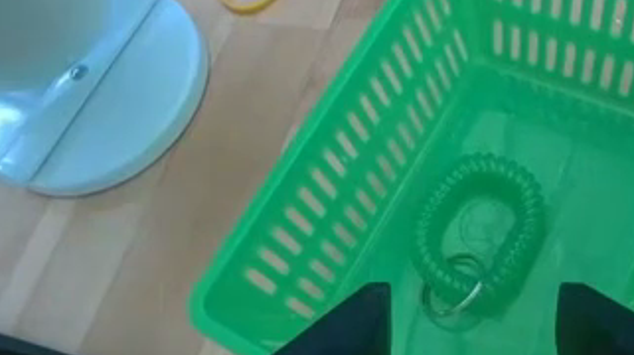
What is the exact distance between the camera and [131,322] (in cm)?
24.6

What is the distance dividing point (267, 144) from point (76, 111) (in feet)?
0.27

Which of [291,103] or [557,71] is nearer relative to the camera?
[557,71]

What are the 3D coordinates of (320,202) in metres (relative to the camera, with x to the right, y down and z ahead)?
(0.002, 0.008, 0.200)

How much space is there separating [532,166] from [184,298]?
0.14 m

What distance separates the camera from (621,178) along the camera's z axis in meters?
0.21

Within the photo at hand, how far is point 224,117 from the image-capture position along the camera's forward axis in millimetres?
277

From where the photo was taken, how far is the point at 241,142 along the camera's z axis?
10.56 inches

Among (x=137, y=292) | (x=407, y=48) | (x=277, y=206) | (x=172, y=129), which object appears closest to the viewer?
(x=277, y=206)

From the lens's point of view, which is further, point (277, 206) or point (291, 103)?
point (291, 103)

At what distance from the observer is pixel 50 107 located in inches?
11.34

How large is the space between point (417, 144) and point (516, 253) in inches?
2.14

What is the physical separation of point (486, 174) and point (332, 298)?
0.225 ft

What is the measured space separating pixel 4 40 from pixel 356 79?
0.12 metres

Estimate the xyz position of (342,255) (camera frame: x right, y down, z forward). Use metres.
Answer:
(0.009, 0.026, 0.216)

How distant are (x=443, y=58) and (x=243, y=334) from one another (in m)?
0.12

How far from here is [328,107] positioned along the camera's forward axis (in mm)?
189

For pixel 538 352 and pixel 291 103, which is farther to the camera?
pixel 291 103

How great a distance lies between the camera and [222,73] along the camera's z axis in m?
0.29

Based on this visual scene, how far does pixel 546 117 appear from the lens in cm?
22.6

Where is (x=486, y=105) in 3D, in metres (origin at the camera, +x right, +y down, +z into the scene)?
(0.064, -0.027, 0.236)

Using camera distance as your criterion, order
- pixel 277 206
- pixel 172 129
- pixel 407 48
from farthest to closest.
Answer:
pixel 172 129, pixel 407 48, pixel 277 206

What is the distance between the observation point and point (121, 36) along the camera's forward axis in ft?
0.97
